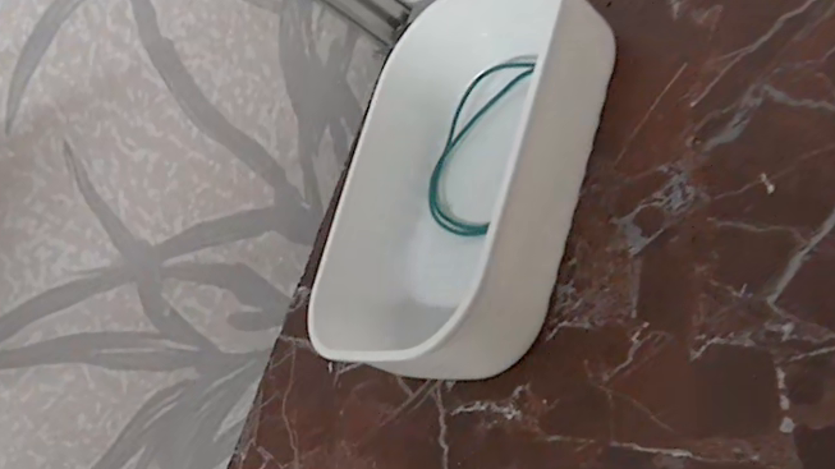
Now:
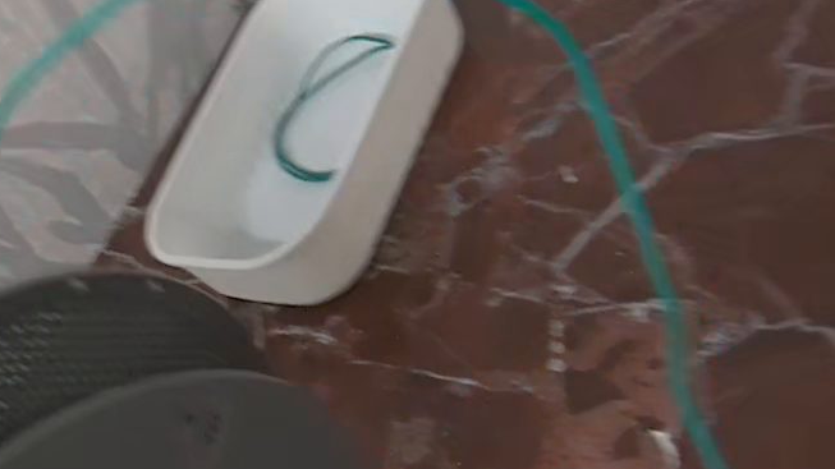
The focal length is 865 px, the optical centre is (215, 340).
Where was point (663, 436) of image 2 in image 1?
out of view
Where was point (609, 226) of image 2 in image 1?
[830, 241]
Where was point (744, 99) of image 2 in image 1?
out of view
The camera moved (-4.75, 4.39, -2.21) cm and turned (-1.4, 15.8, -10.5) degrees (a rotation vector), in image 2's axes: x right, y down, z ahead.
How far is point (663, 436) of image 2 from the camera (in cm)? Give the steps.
Match in image 1: out of view, so can't triangulate
Depth by eye ≈ 37.7 cm
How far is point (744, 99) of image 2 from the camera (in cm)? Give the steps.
Match in image 1: out of view, so can't triangulate
Depth by eye ≈ 42.9 cm
